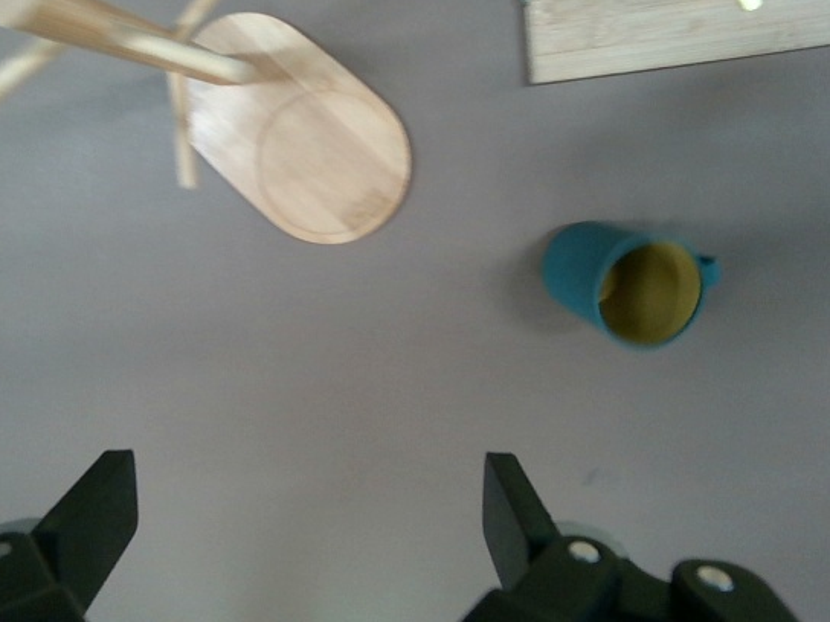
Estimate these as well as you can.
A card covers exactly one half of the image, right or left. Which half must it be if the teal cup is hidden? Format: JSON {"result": "right"}
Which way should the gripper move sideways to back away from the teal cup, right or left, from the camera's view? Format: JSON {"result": "left"}
